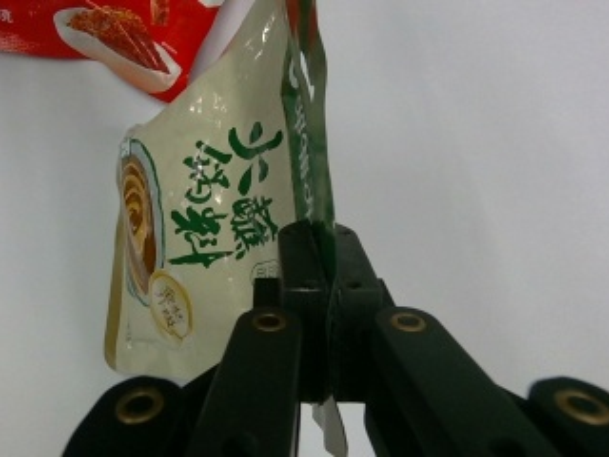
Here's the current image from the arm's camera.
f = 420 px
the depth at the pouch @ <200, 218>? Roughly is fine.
6 inches
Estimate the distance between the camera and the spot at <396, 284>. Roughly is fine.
9 inches
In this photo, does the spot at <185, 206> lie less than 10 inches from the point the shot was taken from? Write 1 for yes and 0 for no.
1
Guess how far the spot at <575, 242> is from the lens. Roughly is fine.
9 inches
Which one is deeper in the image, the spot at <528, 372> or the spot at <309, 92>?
The spot at <528, 372>
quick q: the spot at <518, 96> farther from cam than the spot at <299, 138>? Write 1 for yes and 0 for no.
1
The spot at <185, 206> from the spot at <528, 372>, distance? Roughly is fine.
7 inches
